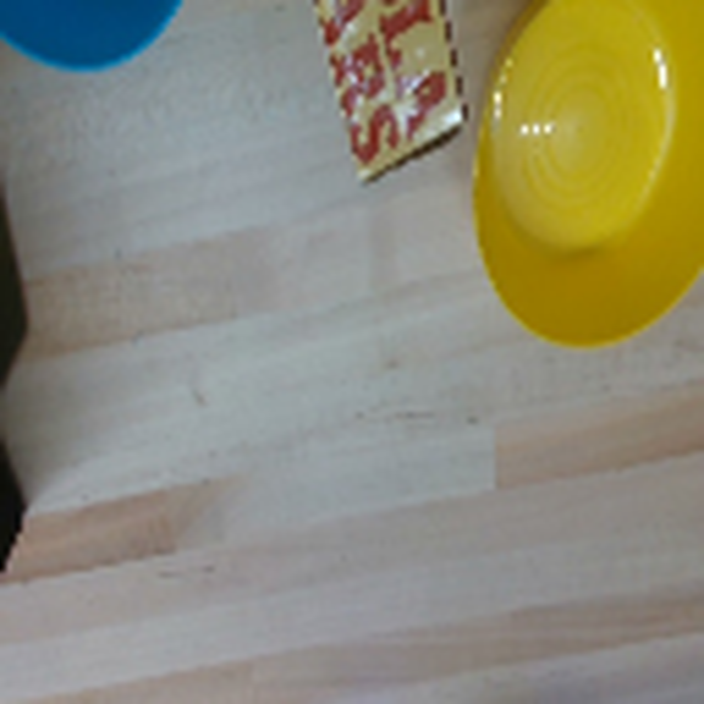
<question>Give me the depth of the spot at (134, 646). In cm, please. Tell me briefly.</question>
<answer>41.7 centimetres or so.</answer>
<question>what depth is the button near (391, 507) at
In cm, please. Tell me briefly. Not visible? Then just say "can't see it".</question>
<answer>can't see it</answer>
<question>the depth at the spot at (470, 453) (cm)? Tell me briefly.</question>
<answer>Its depth is about 37.1 centimetres.</answer>
<question>Tell me the distance from the viewpoint to the yellow bowl near (591, 167). In cm, please. Tell me briefly. Not visible? Then just say "can't see it".</question>
<answer>31.9 centimetres from the camera.</answer>
